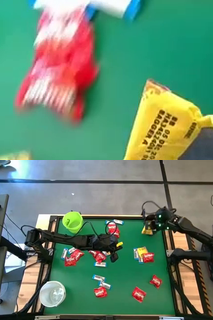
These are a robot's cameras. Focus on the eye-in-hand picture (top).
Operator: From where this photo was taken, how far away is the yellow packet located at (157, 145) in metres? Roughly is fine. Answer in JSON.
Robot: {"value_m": 0.11}
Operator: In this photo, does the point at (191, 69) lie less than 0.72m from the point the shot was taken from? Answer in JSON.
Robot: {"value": true}
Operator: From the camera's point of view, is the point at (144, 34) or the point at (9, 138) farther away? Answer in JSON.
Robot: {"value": "point at (9, 138)"}
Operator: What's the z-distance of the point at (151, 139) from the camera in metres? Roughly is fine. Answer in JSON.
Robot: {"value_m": 0.11}
